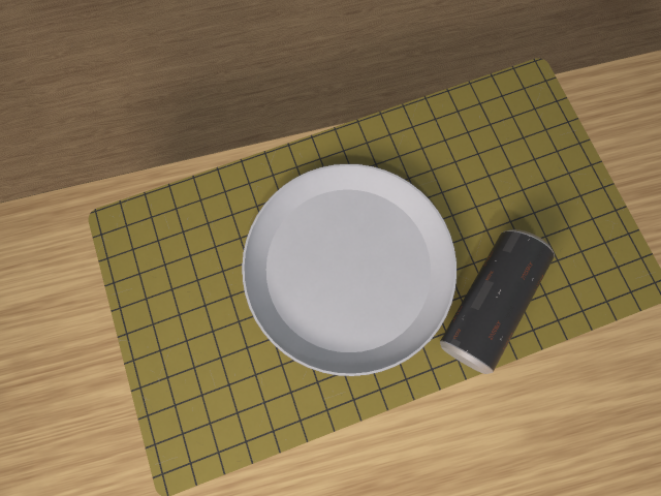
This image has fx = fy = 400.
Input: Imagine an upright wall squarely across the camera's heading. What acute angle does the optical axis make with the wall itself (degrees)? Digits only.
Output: 12
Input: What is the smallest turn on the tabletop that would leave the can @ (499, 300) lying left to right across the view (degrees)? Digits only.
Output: 58
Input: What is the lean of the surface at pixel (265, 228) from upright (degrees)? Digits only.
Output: 44
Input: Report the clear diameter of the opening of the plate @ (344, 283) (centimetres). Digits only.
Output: 21
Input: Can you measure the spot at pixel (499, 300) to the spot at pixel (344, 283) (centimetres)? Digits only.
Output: 15
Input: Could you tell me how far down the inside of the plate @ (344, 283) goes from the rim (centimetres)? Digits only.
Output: 2
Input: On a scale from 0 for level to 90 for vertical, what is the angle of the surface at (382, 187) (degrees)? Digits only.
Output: 45
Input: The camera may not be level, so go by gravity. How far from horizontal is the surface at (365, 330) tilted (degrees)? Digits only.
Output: 0
